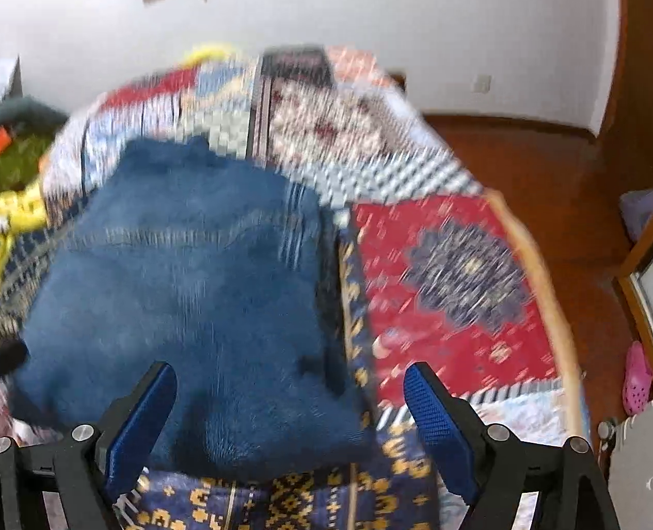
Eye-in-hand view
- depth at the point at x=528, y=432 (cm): 15.8
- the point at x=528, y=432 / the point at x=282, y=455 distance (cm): 16.1
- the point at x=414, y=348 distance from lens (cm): 21.1
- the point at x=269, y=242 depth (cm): 20.3
